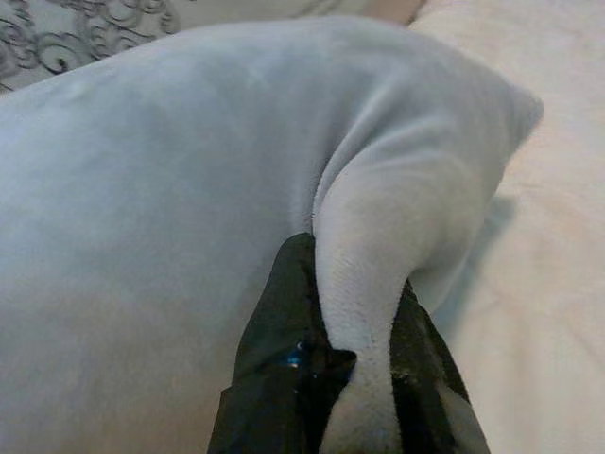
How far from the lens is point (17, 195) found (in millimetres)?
93

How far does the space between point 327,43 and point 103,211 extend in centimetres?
8.7

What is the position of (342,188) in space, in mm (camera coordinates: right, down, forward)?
(9, -8, 88)

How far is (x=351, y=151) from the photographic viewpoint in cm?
10.4

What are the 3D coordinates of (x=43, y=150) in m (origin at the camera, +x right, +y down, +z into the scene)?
(-0.066, -0.019, 0.099)

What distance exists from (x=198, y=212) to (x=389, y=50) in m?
0.09

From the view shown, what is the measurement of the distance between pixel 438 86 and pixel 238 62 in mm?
64

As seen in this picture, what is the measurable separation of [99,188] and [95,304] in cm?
3.0

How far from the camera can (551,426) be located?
208 millimetres

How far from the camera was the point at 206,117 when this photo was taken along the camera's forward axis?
11.0cm

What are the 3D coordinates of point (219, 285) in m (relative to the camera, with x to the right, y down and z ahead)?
(-0.019, 0.014, 0.090)

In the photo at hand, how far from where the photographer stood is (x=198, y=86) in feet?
0.37

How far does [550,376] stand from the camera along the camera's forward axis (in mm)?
226

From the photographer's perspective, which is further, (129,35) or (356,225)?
(129,35)

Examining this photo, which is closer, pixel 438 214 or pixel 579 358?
pixel 438 214

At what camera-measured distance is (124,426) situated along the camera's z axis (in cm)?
7.4

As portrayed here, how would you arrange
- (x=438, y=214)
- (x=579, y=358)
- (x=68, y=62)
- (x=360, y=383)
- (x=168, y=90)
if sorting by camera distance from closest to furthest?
1. (x=360, y=383)
2. (x=438, y=214)
3. (x=168, y=90)
4. (x=579, y=358)
5. (x=68, y=62)

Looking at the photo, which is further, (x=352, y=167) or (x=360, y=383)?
(x=352, y=167)

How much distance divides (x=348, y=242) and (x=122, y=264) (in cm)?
5.2

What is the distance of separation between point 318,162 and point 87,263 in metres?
0.06

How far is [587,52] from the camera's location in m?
0.49

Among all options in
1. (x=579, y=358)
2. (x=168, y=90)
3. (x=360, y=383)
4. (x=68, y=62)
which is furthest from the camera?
(x=68, y=62)

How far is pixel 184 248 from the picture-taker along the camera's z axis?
0.304 ft
